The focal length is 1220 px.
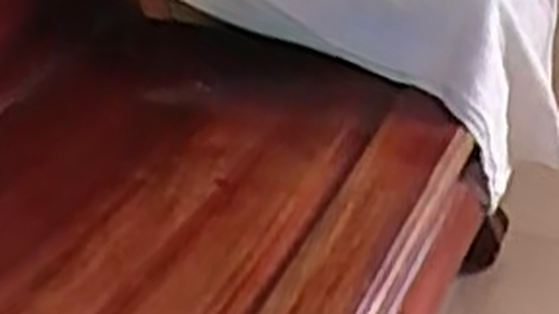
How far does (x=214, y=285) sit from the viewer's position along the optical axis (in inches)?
36.68

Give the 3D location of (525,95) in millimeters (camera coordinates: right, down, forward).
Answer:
(231, -58, 1132)

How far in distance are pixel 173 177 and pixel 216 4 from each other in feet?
0.636

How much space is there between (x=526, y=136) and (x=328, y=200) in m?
0.246

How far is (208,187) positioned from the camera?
3.285 feet

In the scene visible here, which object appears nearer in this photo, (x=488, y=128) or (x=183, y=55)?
(x=488, y=128)

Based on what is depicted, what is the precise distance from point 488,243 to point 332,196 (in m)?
0.486

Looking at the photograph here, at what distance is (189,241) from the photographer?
3.156ft

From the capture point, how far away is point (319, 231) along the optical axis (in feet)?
3.170

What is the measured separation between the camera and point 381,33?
109.1 cm

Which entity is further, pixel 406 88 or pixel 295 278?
pixel 406 88

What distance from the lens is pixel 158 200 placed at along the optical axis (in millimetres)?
999

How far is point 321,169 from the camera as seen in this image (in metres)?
1.018

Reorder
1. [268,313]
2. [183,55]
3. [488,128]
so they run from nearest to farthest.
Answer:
[268,313] → [488,128] → [183,55]

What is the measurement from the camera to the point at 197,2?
3.684 feet

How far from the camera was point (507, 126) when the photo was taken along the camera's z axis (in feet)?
3.698

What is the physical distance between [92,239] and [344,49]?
29.4cm

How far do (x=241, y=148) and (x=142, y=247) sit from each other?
138 millimetres

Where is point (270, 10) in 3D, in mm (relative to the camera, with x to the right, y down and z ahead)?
(-8, -133, 1110)

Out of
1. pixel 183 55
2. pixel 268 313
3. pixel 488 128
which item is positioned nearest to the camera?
pixel 268 313

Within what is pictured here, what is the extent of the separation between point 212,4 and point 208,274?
29.5 centimetres

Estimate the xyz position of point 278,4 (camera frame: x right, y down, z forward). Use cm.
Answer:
(-0.1, -13.9, 111.7)
